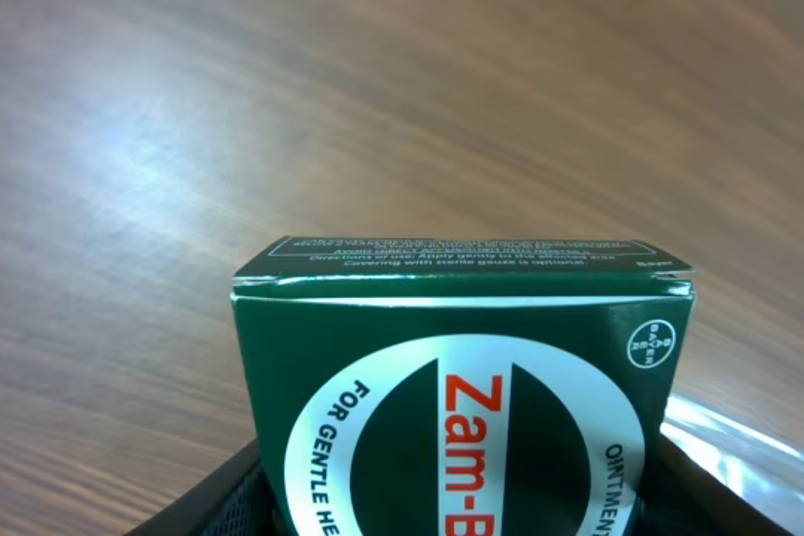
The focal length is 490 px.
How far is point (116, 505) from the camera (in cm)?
25.7
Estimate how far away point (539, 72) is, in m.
0.35
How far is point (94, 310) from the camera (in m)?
0.26
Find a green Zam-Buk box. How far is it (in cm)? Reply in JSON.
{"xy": [459, 362], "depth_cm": 6.4}
